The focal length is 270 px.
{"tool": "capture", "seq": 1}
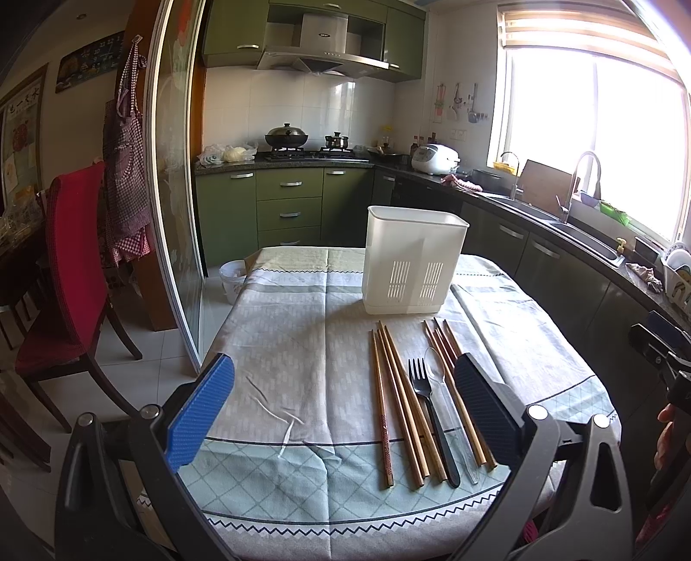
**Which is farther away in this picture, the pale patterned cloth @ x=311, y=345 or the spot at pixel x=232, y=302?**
Farther: the spot at pixel x=232, y=302

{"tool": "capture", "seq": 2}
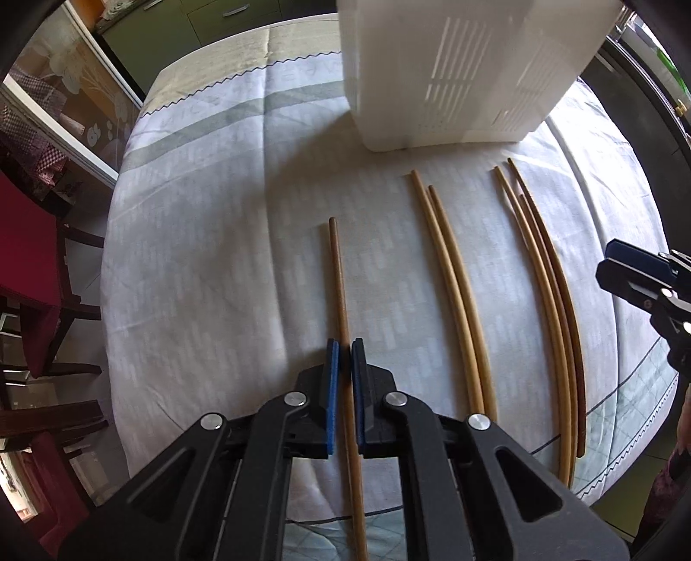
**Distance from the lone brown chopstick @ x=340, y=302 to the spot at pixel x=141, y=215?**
The distance is about 16.2 centimeters.

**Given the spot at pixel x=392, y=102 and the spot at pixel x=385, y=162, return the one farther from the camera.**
The spot at pixel x=385, y=162 is the more distant one.

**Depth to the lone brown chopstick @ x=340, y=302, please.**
I'd estimate 13.4 centimeters.

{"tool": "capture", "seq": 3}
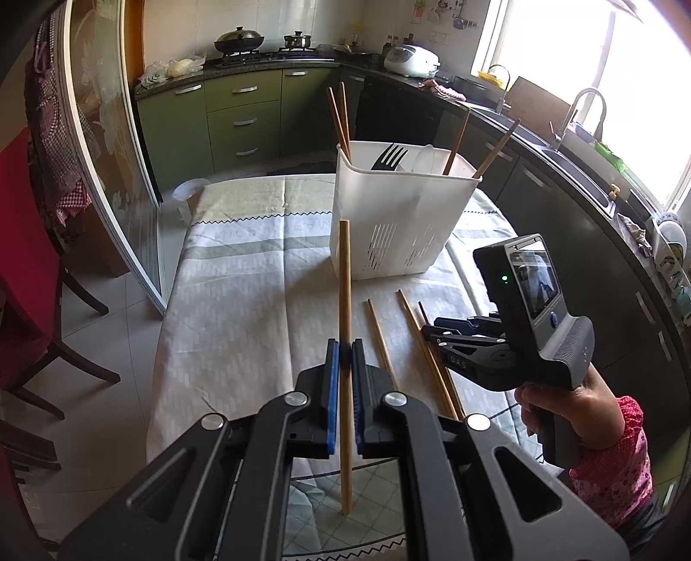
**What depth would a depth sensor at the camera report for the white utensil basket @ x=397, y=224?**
26.4 centimeters, roughly.

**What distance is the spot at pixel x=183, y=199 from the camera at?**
Roughly 121.8 centimeters from the viewpoint.

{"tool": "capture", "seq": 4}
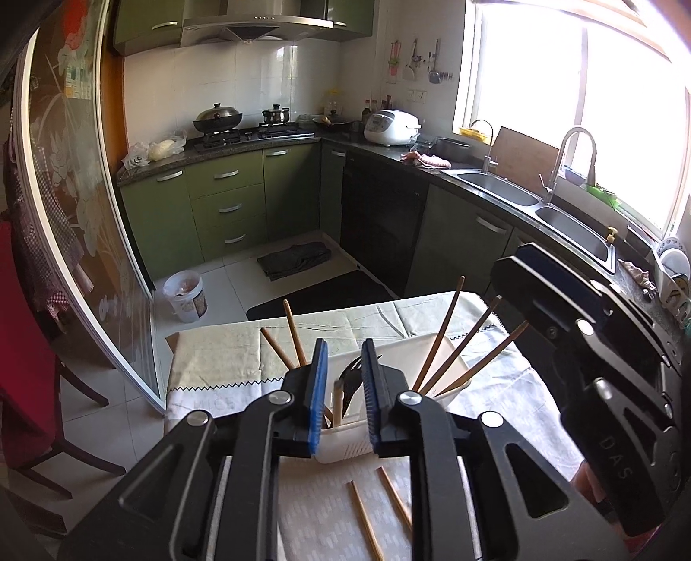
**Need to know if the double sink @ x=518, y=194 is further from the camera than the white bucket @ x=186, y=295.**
No

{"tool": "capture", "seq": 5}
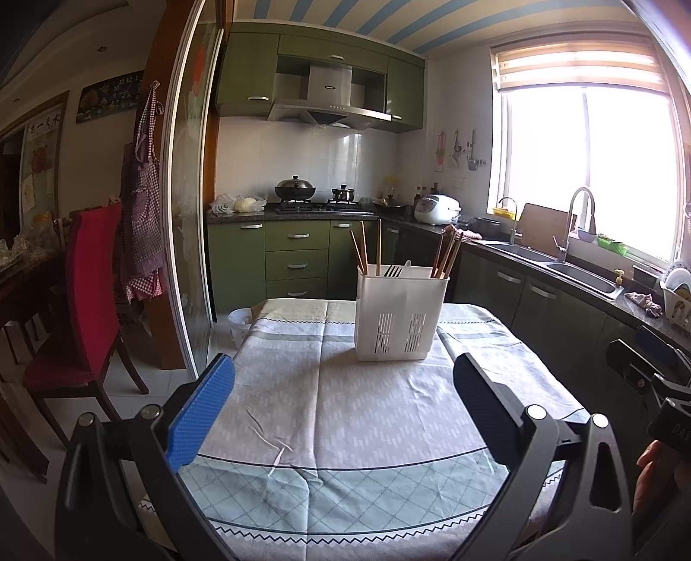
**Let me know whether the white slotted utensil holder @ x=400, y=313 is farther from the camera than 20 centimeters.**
Yes

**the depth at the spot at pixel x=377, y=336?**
Approximately 43.2 centimeters.

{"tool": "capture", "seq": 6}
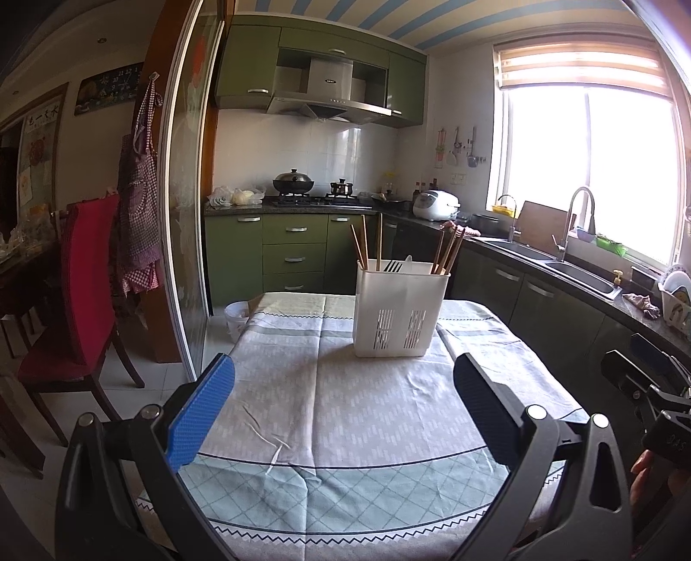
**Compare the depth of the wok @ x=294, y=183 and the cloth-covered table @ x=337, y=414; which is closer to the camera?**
The cloth-covered table is closer.

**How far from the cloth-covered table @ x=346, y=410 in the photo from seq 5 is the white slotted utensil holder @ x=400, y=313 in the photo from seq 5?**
The distance is about 17.4 centimeters.

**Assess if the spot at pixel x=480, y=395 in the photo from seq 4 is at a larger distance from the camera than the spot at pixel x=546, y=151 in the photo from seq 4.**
No

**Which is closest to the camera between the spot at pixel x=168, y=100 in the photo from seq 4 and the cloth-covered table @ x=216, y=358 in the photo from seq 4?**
The cloth-covered table @ x=216, y=358 in the photo from seq 4 is the nearer one.

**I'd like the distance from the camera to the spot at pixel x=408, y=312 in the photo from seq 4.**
Estimated at 48.5 centimeters.

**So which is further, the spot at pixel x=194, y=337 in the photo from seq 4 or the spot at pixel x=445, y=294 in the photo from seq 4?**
The spot at pixel x=445, y=294 in the photo from seq 4 is the more distant one.

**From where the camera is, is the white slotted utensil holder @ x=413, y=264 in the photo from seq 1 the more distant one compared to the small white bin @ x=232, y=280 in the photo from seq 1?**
No

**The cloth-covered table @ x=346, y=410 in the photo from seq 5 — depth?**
34.1 centimeters or so.

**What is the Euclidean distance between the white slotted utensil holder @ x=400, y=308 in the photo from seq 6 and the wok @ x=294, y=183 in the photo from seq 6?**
roughly 171.3 centimeters

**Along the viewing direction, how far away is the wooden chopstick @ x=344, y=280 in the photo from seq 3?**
That's 13.6 centimeters.

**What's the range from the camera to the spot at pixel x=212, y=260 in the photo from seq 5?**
I'd estimate 169.8 centimeters.

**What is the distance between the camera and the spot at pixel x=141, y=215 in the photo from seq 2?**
The camera is 15.1 centimeters from the spot at pixel x=141, y=215 in the photo from seq 2.

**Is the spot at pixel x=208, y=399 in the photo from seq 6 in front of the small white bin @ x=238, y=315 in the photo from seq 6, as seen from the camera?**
Yes

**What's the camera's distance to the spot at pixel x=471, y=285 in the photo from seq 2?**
That's 13.4 centimeters.

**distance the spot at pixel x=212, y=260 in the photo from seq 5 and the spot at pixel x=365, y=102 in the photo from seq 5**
Close to 198.4 centimeters.

